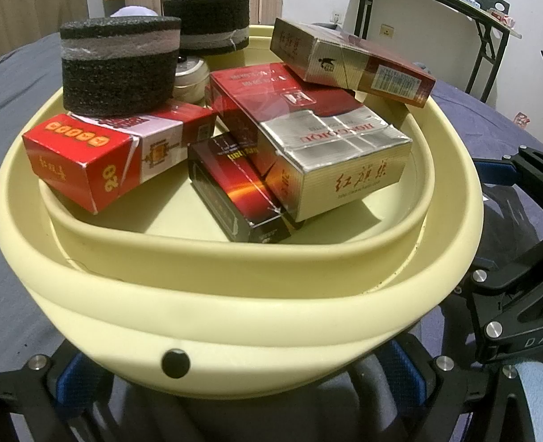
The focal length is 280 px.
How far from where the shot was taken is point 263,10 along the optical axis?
1279 mm

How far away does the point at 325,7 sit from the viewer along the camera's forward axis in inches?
57.05

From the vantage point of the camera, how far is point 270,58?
0.705ft

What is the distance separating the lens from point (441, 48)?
4.448ft
